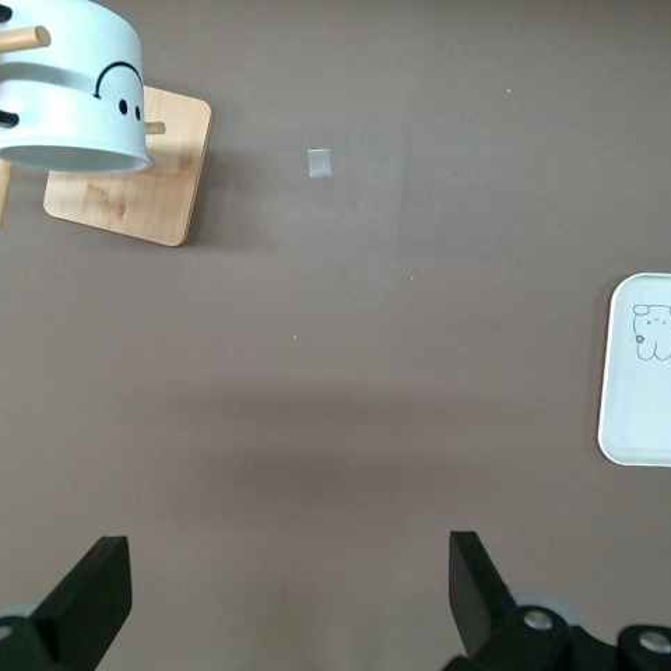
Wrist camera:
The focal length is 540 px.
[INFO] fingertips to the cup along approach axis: 16.5 centimetres
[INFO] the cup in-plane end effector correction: 14.2 centimetres left and 18.2 centimetres up
